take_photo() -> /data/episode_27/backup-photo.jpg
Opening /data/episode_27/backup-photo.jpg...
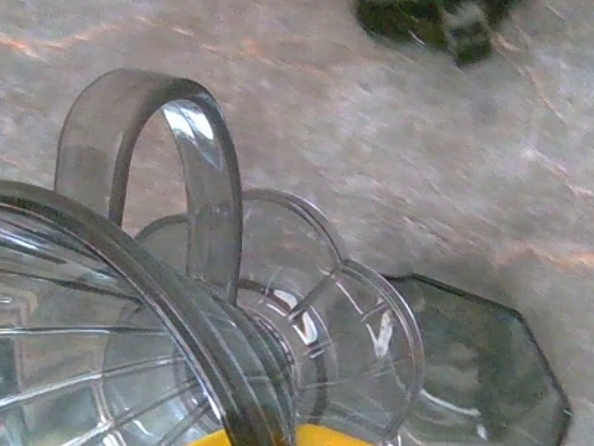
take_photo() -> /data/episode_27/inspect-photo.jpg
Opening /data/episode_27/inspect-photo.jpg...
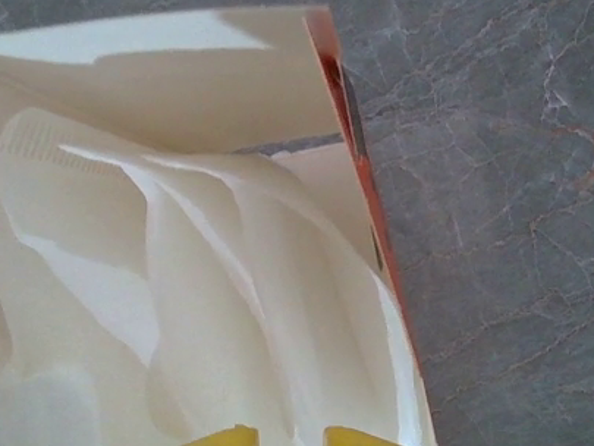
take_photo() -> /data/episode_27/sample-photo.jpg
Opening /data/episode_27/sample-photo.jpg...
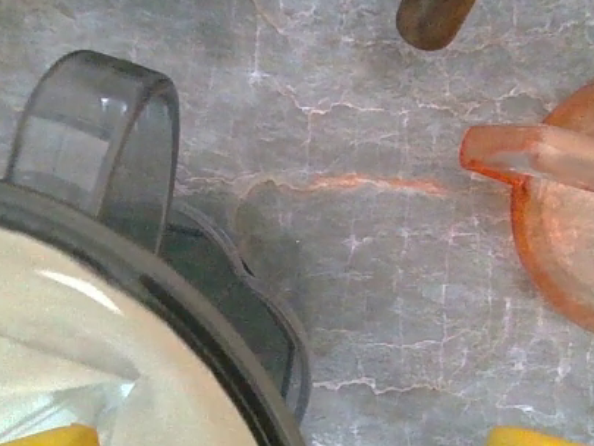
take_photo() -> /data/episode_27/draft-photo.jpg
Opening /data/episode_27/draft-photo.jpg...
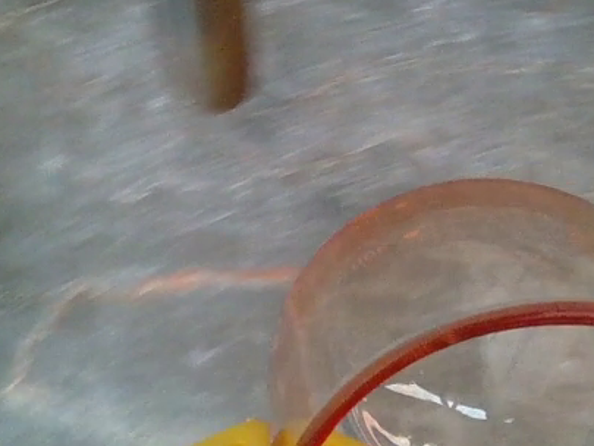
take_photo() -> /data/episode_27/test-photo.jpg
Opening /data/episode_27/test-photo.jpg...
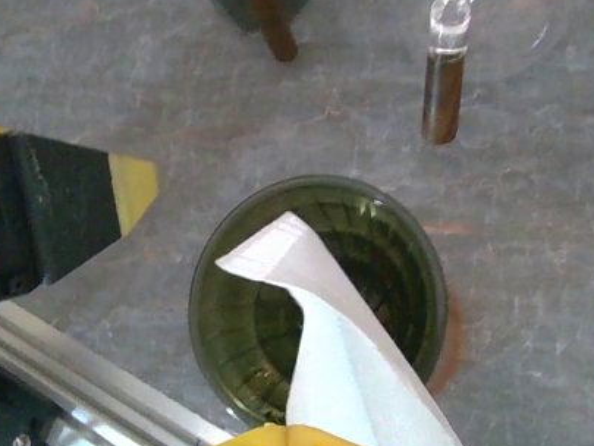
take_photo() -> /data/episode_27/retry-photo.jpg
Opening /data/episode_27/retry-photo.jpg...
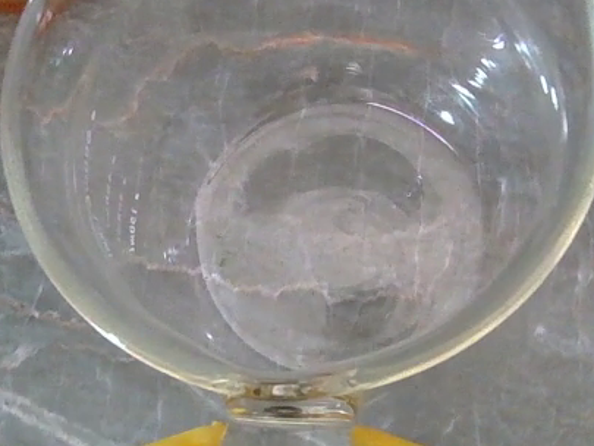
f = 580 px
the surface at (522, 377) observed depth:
16.9 cm
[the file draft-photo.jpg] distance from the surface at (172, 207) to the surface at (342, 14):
8.0 cm
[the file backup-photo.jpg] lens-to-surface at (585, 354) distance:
24.6 cm
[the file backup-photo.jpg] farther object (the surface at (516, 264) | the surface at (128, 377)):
the surface at (516, 264)
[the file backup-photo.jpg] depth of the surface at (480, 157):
26.3 cm
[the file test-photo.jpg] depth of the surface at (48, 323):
46.6 cm
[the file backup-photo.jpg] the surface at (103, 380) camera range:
14.9 cm
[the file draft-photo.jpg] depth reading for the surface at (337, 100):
17.8 cm
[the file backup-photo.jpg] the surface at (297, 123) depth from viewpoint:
29.4 cm
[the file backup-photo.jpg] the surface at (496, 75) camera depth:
26.1 cm
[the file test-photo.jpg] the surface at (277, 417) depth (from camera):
23.1 cm
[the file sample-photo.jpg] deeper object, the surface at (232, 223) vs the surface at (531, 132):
the surface at (232, 223)
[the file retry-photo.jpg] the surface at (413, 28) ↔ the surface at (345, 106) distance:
3.4 cm
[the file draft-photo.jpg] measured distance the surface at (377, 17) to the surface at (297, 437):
13.5 cm
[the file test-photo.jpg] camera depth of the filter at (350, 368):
16.0 cm
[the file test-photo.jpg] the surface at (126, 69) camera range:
50.4 cm
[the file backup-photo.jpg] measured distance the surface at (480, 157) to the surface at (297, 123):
9.2 cm
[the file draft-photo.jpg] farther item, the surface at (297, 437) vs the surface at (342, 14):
the surface at (342, 14)
